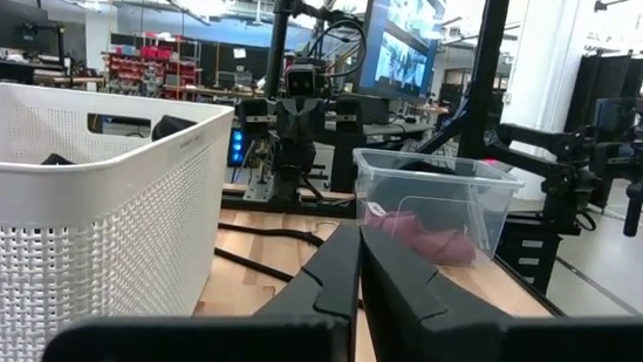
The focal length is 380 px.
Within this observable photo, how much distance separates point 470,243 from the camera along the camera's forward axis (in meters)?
0.596

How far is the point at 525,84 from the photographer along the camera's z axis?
3654 millimetres

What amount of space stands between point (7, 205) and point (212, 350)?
15.6 cm

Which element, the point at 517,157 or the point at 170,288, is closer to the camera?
the point at 170,288

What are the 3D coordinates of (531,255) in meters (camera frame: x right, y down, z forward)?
(0.444, 0.158, 0.798)

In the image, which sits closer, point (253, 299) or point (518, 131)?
point (253, 299)

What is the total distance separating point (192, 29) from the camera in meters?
4.989

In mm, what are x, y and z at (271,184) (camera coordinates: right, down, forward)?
(-107, 7, 808)

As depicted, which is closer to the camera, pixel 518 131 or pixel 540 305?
pixel 540 305

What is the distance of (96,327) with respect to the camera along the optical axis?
0.115 ft

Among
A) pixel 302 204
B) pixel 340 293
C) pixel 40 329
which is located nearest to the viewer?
pixel 340 293

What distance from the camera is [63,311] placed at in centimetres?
16.7

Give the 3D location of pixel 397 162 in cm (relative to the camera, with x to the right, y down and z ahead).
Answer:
(14.1, -3.5, 70.0)

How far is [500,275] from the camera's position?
1.874 ft

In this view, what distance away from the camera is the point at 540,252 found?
798mm

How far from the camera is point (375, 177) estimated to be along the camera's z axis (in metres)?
0.574

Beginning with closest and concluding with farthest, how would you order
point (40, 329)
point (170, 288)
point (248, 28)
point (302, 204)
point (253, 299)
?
point (40, 329), point (170, 288), point (253, 299), point (302, 204), point (248, 28)

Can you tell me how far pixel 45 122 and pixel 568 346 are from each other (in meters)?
0.578

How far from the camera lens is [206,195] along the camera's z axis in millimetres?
379

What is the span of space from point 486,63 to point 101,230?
30.06 inches

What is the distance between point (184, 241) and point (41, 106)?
310 millimetres

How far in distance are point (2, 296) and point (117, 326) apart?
0.173 meters

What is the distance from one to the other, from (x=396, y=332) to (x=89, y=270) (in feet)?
0.497
